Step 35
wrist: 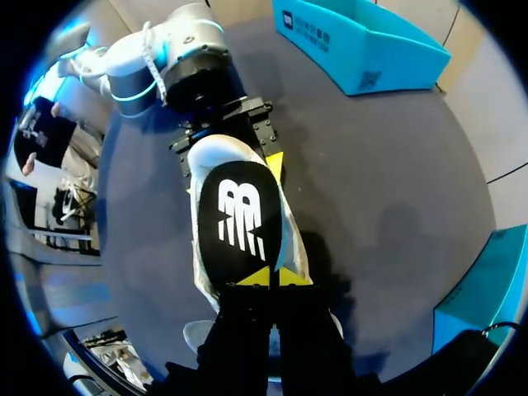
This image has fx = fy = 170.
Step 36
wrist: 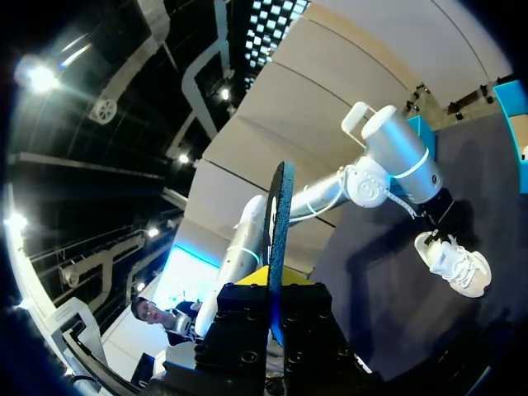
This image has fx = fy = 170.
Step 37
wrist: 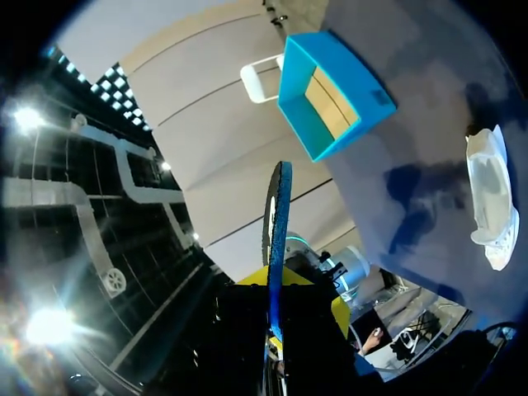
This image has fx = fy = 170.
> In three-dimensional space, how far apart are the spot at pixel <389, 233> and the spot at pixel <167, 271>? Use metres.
5.443 meters.
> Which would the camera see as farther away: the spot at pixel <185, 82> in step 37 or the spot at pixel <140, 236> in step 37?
The spot at pixel <140, 236> in step 37.
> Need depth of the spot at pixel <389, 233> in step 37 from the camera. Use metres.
0.595 meters.
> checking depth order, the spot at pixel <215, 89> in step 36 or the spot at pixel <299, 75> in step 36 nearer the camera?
The spot at pixel <299, 75> in step 36.
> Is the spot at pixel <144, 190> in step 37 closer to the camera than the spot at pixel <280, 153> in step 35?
No.
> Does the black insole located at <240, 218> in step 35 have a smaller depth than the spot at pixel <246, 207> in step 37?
Yes.
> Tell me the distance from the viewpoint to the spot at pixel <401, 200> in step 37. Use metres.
0.449 meters.
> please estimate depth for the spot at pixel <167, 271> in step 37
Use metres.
4.145 meters.
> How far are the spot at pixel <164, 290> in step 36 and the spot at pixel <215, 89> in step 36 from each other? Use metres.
5.779 meters.
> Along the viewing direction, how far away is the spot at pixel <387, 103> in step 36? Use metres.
1.656 meters.
